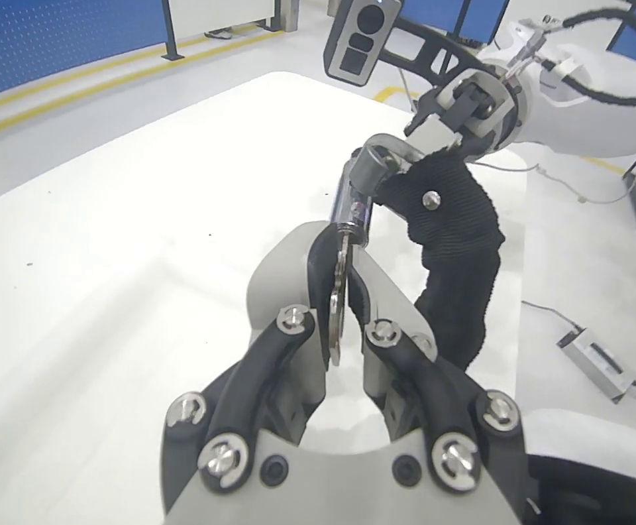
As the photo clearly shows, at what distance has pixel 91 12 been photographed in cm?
196.0

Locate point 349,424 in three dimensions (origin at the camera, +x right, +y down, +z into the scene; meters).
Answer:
(0.024, 0.124, 0.249)

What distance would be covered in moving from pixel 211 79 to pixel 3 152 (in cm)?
142.5

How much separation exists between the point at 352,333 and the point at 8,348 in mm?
284

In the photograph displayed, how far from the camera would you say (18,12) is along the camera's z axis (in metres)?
1.658

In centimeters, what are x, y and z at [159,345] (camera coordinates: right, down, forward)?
(-12.7, 6.7, 26.3)

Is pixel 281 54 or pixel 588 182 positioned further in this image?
pixel 281 54

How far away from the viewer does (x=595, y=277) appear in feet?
4.817

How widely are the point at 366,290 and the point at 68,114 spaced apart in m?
2.618

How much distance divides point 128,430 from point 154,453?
0.081ft

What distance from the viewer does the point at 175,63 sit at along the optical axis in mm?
2531

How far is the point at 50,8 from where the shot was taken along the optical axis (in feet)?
5.814

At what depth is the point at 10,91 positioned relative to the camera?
75.84 inches

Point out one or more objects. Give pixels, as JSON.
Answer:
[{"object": "flat silver key", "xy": [340, 307]}]

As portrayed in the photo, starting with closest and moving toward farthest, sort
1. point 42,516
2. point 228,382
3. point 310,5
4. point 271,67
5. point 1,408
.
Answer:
point 228,382 < point 42,516 < point 1,408 < point 271,67 < point 310,5

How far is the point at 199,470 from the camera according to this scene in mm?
62

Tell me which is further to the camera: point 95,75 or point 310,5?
point 310,5

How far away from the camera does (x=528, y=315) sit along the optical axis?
4.334 ft
